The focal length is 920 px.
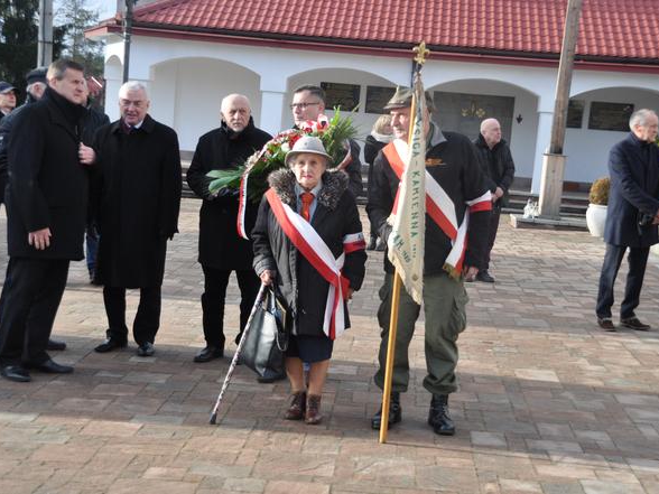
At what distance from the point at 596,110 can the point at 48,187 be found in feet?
71.0

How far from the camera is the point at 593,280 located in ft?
38.2

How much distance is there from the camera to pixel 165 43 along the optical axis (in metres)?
23.4

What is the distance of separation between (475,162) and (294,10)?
20.4 meters

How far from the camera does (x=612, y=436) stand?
5447 millimetres

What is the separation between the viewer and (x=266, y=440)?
5047mm

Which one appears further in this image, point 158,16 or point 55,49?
point 55,49

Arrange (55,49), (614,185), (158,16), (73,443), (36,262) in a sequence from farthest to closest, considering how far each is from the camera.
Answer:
(55,49), (158,16), (614,185), (36,262), (73,443)

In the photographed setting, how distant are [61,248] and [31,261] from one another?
8.0 inches

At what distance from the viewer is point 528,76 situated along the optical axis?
23.3m

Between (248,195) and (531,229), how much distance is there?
12.9 m

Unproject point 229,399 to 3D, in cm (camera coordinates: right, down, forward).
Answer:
(-63, 96, 584)

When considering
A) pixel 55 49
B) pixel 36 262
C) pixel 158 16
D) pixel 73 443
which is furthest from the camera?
pixel 55 49

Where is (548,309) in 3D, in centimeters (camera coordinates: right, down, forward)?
(225, 64, 946)

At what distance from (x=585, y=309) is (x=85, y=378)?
547 cm

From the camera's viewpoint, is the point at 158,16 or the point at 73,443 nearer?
the point at 73,443

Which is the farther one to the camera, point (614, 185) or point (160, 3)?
point (160, 3)

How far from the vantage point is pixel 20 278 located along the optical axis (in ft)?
19.7

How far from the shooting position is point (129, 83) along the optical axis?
6.69m

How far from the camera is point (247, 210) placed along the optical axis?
622 cm

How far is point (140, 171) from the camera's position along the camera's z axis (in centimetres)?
660

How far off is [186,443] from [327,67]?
19.6 meters

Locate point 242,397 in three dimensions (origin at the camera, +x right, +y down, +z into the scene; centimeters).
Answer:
(-56, 96, 591)
